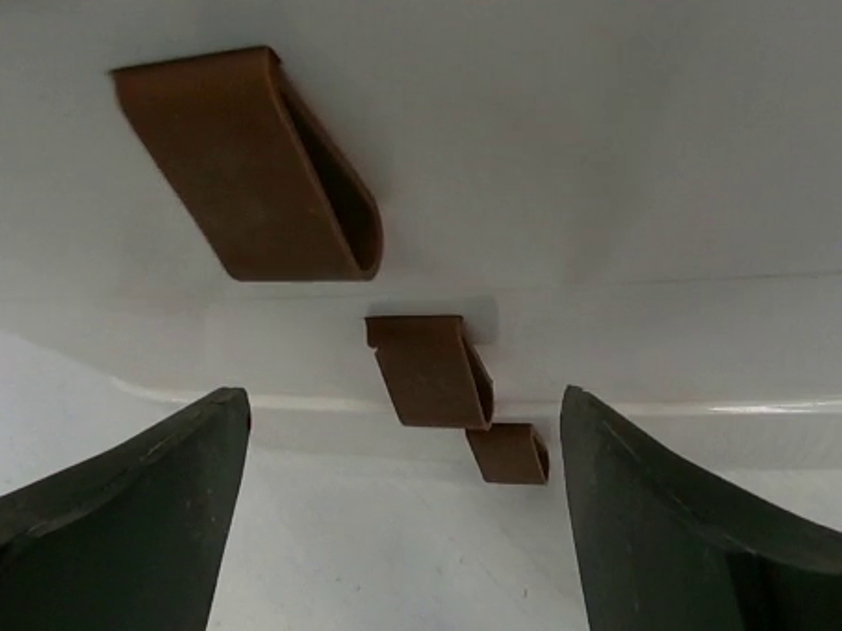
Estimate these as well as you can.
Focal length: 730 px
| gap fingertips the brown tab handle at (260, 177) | 2.9 in. |
